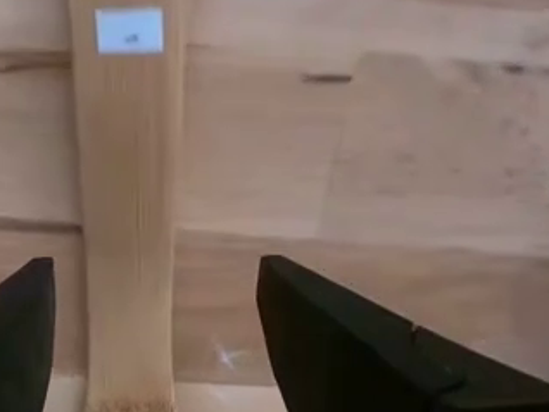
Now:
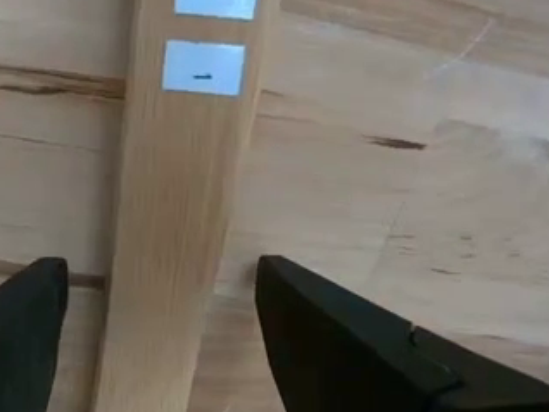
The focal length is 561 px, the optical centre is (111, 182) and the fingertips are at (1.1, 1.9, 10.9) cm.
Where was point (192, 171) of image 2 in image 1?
[137, 124]
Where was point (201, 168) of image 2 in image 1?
[144, 120]
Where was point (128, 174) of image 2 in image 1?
[83, 134]
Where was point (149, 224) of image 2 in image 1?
[108, 172]
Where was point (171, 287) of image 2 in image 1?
[138, 229]
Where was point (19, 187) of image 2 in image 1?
[3, 152]
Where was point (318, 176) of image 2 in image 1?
[258, 115]
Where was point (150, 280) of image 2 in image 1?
[118, 226]
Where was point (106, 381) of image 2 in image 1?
[95, 319]
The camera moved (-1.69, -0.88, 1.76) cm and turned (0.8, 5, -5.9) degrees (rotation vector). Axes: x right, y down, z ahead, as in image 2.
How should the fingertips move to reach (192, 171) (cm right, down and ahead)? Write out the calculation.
In image 1: (137, 124)
Lens distortion: small
Corrected for the turn = (137, 124) rotated by (-0.8, -5, 5.9) degrees = (94, 132)
Parallax in x = 94 - 192 = -98 px
Pixels from centre = 94 - 111 = -17 px
Depth = (focal length * move right - pixels from centre * move ahead) / parallax = (561 * (-1.69) - (-17) * 1.76) / (-98) = (-948.09 - (-29.92)) / (-98) = -918.17 / (-98) = 9.4 cm
Right of the camera = (x - centre x) * depth / focal length = (192 - 111) * 9.4 / 561 = 1.4 cm
Down from the camera = (y - centre y) * depth / focal length = (171 - 182) * 9.4 / 561 = -0.2 cm
From the fingertips = (right, down, depth) - fingertips = (1.4, -0.2, 9.4) - (1.1, 1.9, 10.9) = (0.3, -2.1, -1.5) cm
If I closed now, would that point be between the fingertips? no
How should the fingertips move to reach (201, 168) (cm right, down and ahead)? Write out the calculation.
In image 1: (144, 120)
Lens distortion: small
Corrected for the turn = (144, 120) rotated by (-0.8, -5, 5.9) degrees = (101, 129)
Parallax in x = 101 - 201 = -100 px
Pixels from centre = 101 - 111 = -10 px
Depth = (focal length * move right - pixels from centre * move ahead) / parallax = (561 * (-1.69) - (-10) * 1.76) / (-100) = (-948.09 - (-17.6)) / (-100) = -930.49 / (-100) = 9.3 cm
Right of the camera = (x - centre x) * depth / focal length = (201 - 111) * 9.3 / 561 = 1.5 cm
Down from the camera = (y - centre y) * depth / focal length = (168 - 182) * 9.3 / 561 = -0.2 cm
From the fingertips = (right, down, depth) - fingertips = (1.5, -0.2, 9.3) - (1.1, 1.9, 10.9) = (0.4, -2.1, -1.6) cm
If I closed now, would that point be between the fingertips? no
